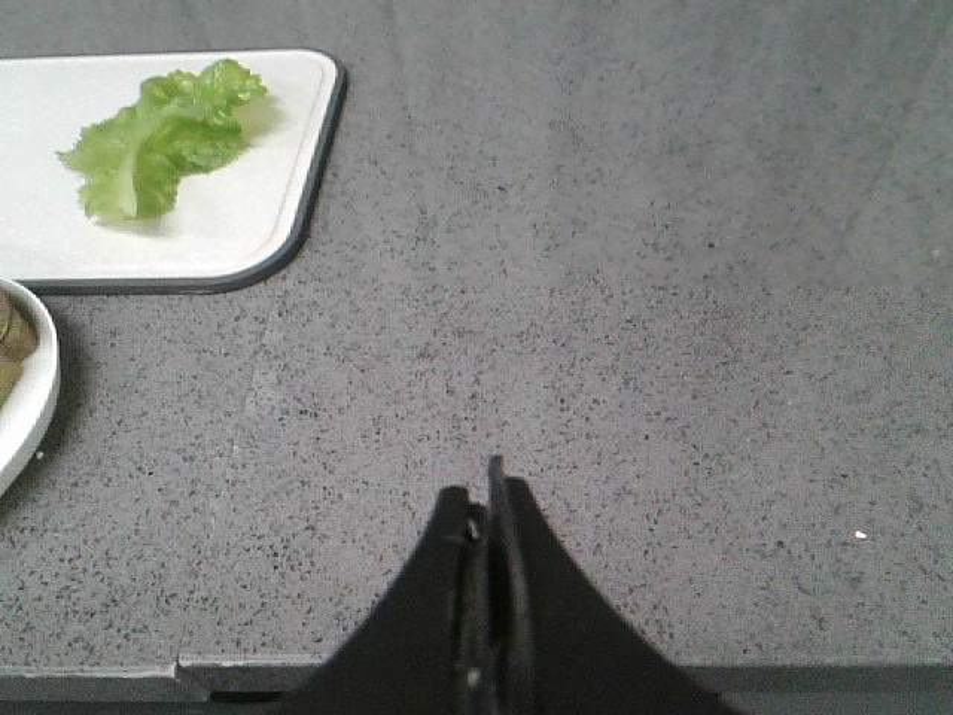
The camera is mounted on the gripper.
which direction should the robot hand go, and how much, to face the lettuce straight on Jog 18.7 cm to the left and 3.2 cm up.
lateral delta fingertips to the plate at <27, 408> Estimate: 20.9 cm to the left.
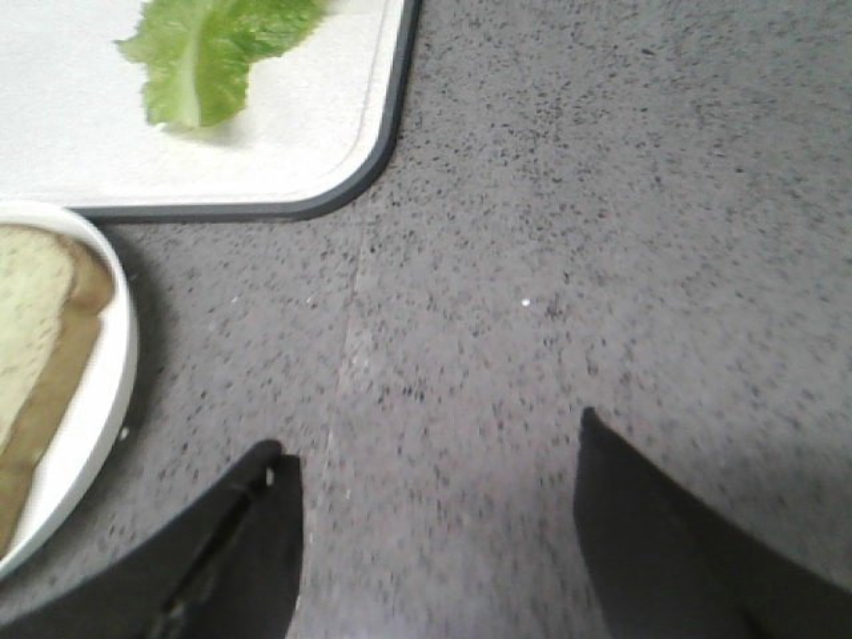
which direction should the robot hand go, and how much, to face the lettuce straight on Jog 11.7 cm to the left and 7.5 cm up.
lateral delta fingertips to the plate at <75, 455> Estimate: 14.1 cm to the left.
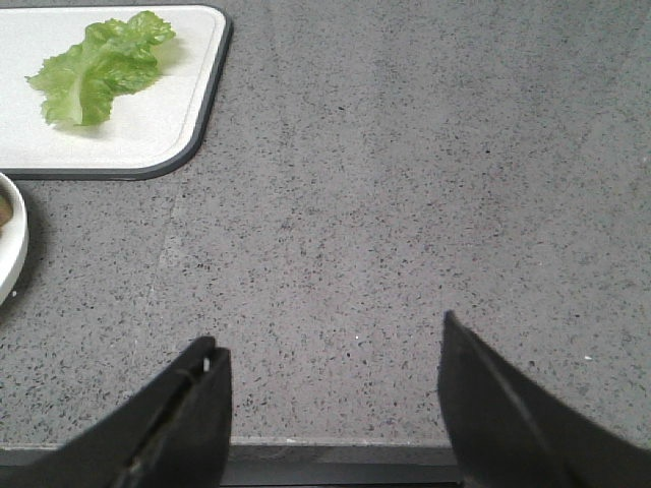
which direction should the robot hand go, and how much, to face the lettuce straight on Jog 19.0 cm to the left and 5.4 cm up.
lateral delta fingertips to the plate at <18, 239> Estimate: 20.5 cm to the left.
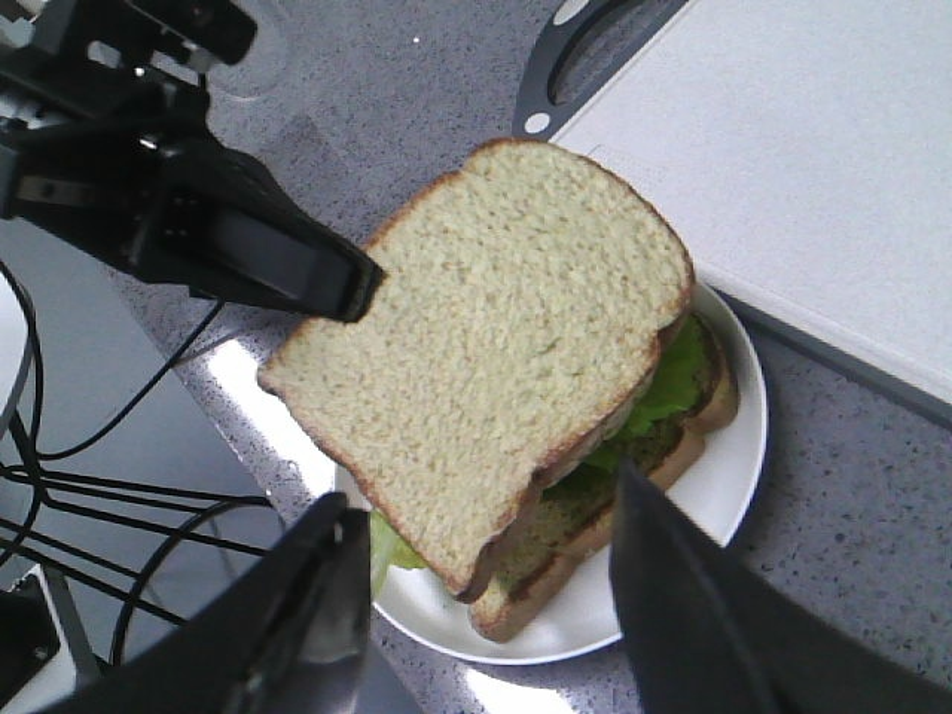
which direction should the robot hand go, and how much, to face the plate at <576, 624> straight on Jog 3.2 cm to the right and 11.0 cm down.
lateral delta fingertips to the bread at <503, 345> Estimate: 0.7 cm to the right.
